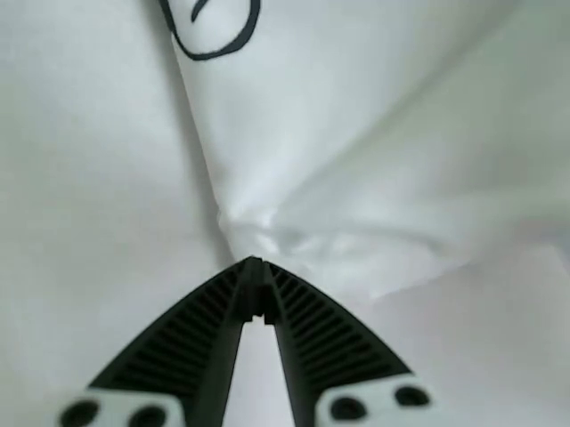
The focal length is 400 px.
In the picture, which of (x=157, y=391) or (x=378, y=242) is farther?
(x=378, y=242)

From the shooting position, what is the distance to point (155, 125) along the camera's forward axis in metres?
0.14

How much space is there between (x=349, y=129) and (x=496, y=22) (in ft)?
0.20

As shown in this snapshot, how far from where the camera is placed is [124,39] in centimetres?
13.8

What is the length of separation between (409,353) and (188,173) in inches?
4.46

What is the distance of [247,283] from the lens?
0.388 feet

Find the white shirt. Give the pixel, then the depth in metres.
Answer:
[356, 151], 0.145 metres

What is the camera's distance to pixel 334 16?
0.448ft

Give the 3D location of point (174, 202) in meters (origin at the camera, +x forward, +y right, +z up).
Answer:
(0.150, -0.041, 0.005)

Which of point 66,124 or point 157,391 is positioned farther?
point 66,124

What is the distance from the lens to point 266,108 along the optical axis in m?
0.14

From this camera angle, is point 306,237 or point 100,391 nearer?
point 100,391

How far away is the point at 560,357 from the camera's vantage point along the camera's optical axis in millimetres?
163

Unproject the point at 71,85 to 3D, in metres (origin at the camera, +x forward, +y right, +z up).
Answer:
(0.142, -0.075, 0.045)

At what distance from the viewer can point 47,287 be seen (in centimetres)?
15.7

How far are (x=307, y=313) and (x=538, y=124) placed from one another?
11.0 cm

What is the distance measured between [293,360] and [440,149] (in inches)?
3.78

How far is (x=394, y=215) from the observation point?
0.15 metres
